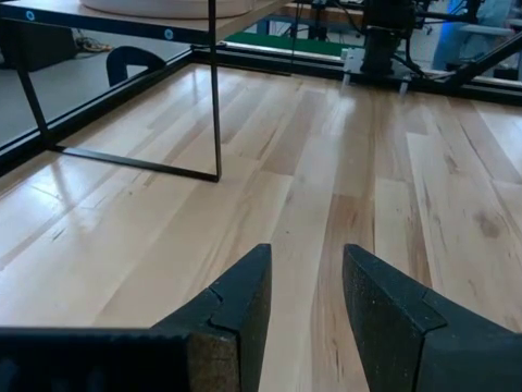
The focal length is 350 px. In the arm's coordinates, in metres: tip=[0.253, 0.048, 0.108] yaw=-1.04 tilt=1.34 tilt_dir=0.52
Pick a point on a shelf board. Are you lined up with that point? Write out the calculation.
Shelf board: pixel (116, 22)
Spot straight below the gripper: below the image
Error right in the image ~ -0.146 m
Error up in the image ~ 0.237 m
Image right, in the arm's axes = (cos(yaw), sin(yaw)) = (cos(-1.04), sin(-1.04)) = (0.506, -0.862)
Image up, in the arm's axes = (-sin(yaw), cos(yaw)) = (0.862, 0.506)
Move = error right * image right + error up * image up = -0.146 * (0.506, -0.862) + 0.237 * (0.862, 0.506) = (0.130, 0.246) m
New position = tip + move = (0.253, 0.048) + (0.130, 0.246) = (0.383, 0.294) m
Distance to move = sqrt(0.130**2 + 0.246**2) = 0.278 m
Lined up (within 0.02 m)? 0.278 >= 0.02, so no
